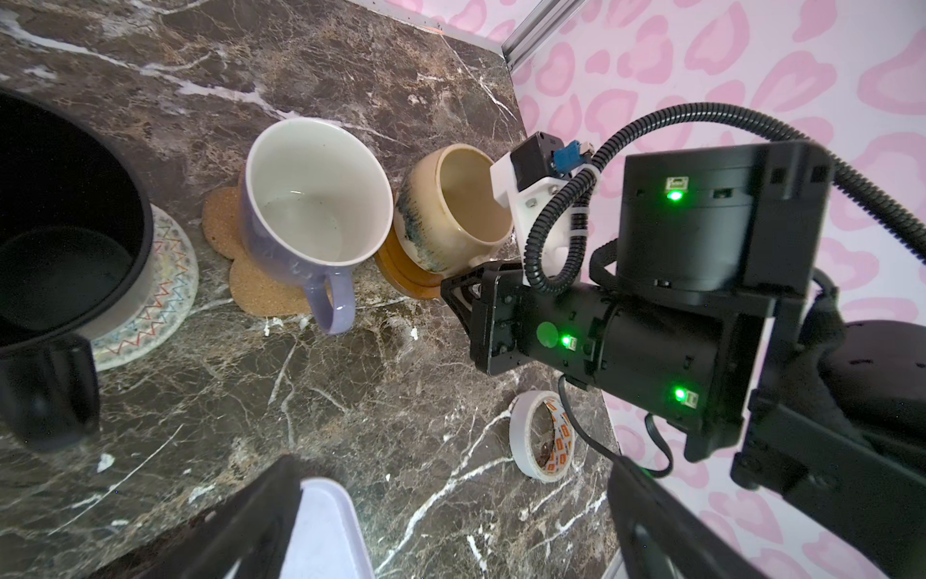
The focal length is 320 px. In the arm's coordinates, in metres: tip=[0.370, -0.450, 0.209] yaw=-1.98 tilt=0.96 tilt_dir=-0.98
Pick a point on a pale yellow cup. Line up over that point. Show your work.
Pale yellow cup: at (451, 222)
Spot straight below the gripper: (287, 427)
Offset right in the picture ≈ 0.074 m
Offset up in the picture ≈ 0.138 m
Picture right, in the arm's axes = (cos(yaw), sin(yaw)) = (cos(-1.98), sin(-1.98)) = (-0.398, -0.917)
Picture up, in the arm's axes = (-sin(yaw), cos(yaw)) = (0.917, -0.398)
Move = offset right × picture right + offset up × picture up = 0.074 × (-0.398, -0.917) + 0.138 × (0.917, -0.398) = (0.097, -0.123) m
New position = tip + move = (0.370, -0.450) + (0.097, -0.123) = (0.467, -0.573) m
Length of the move = √(0.097² + (-0.123)²) = 0.157 m
Lined up already (within 0.02 m)? 0.157 ≥ 0.02, so no
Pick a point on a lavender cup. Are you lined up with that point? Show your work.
Lavender cup: at (316, 203)
Spot straight below the gripper: (287, 427)
Offset right in the picture ≈ -0.001 m
Offset up in the picture ≈ 0.170 m
Picture right, in the arm's axes = (cos(yaw), sin(yaw)) = (cos(-1.98), sin(-1.98)) = (-0.398, -0.917)
Picture up, in the arm's axes = (-sin(yaw), cos(yaw)) = (0.917, -0.398)
Move = offset right × picture right + offset up × picture up = -0.001 × (-0.398, -0.917) + 0.170 × (0.917, -0.398) = (0.156, -0.067) m
New position = tip + move = (0.370, -0.450) + (0.156, -0.067) = (0.526, -0.517) m
Length of the move = √(0.156² + (-0.067)²) = 0.170 m
Lined up (within 0.02 m)? 0.170 ≥ 0.02, so no
